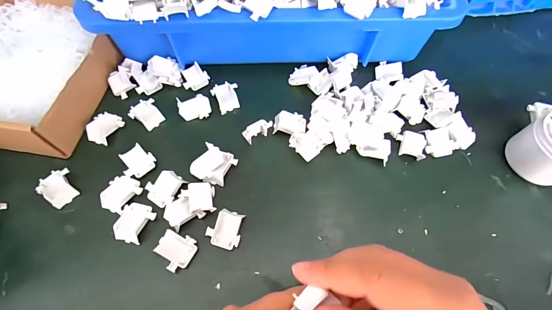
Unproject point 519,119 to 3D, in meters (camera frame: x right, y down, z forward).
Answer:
(0.261, -0.038, 0.321)

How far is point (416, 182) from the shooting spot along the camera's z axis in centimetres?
29.5

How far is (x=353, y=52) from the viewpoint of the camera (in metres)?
0.334

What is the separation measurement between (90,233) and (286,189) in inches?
7.07

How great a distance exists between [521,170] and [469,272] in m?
0.119

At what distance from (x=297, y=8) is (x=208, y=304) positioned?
10.77 inches

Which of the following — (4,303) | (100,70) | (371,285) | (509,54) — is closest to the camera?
(371,285)

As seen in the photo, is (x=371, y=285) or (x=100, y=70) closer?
(x=371, y=285)

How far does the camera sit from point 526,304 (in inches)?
9.69

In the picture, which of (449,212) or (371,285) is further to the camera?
(449,212)

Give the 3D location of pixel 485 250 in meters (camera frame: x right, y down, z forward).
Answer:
(0.186, 0.085, 0.266)

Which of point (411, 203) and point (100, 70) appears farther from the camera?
point (100, 70)

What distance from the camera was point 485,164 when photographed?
1.002 feet

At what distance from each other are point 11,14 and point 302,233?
38.6cm

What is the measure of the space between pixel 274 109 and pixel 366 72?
122mm

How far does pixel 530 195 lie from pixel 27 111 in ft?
1.583

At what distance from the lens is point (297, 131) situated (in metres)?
0.313

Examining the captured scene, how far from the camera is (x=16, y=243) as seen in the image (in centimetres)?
26.1

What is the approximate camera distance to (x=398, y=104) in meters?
0.325

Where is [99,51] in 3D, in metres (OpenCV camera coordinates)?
(-0.184, -0.107, 0.311)

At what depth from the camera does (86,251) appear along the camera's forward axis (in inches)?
10.10

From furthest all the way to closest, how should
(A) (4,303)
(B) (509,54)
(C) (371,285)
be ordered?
1. (B) (509,54)
2. (A) (4,303)
3. (C) (371,285)

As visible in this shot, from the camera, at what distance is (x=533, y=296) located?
0.250m
